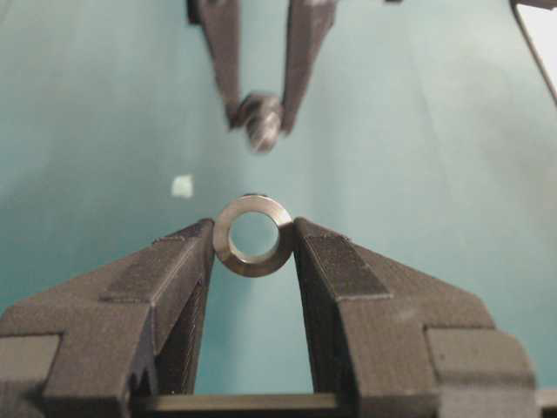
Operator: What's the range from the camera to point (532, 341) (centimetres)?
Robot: 27.6 centimeters
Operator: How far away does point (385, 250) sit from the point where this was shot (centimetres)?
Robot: 29.5 centimeters
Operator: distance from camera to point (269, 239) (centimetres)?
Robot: 28.4 centimeters
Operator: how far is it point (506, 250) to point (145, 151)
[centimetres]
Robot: 21.0 centimeters
